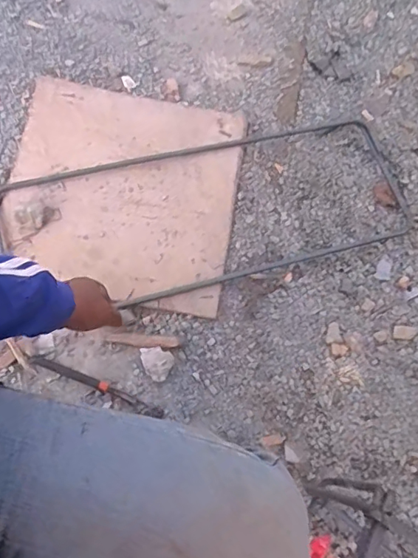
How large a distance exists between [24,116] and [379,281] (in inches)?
28.01

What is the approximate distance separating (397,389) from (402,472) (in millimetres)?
127

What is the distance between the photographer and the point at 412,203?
0.955 m

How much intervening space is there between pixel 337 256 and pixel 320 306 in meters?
0.101

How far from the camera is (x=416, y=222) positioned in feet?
3.083

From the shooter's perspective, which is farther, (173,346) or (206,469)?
(173,346)

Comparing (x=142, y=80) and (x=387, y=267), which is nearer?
(x=387, y=267)

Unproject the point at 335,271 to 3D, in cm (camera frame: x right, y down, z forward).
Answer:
(22.1, -1.3, 90.1)

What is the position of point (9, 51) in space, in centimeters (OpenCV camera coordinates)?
(-39.2, -44.8, 99.8)

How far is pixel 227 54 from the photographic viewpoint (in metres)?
1.060

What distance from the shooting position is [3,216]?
0.848 metres

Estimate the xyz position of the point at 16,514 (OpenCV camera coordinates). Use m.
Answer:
(-0.152, 0.186, 0.399)

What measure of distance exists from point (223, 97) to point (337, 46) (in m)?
0.284

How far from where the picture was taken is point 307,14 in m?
1.114

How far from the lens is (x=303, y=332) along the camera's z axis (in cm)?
85.6

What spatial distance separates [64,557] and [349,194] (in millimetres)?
773

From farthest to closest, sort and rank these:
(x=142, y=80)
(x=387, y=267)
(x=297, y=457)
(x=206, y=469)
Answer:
1. (x=142, y=80)
2. (x=387, y=267)
3. (x=297, y=457)
4. (x=206, y=469)

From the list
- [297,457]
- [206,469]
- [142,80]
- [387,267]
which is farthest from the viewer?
[142,80]

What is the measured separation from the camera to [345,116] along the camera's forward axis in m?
1.024

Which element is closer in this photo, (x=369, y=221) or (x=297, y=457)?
(x=297, y=457)

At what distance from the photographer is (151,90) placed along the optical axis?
100.2 centimetres

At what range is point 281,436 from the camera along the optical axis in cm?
79.2

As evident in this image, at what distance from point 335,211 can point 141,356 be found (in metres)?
0.442
